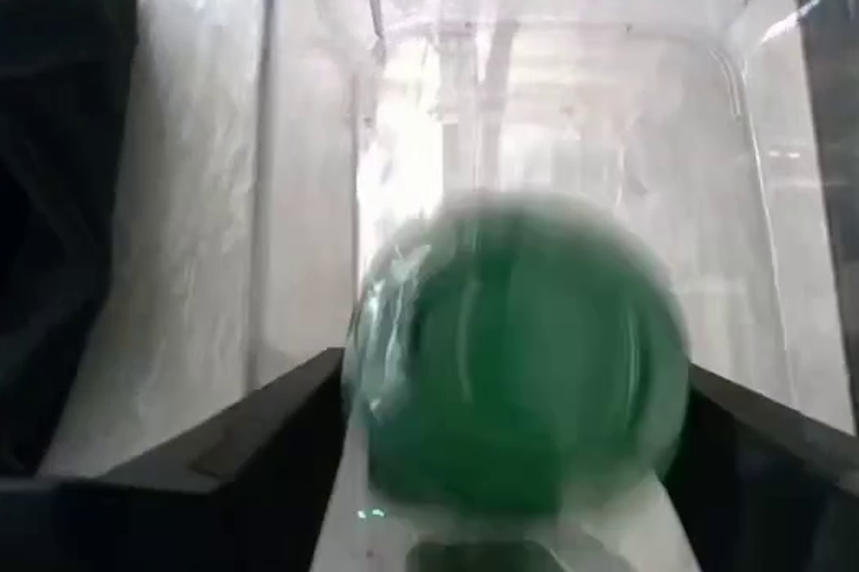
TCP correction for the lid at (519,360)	0.1 centimeters right; 1.6 centimeters up
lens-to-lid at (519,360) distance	8.2 centimeters
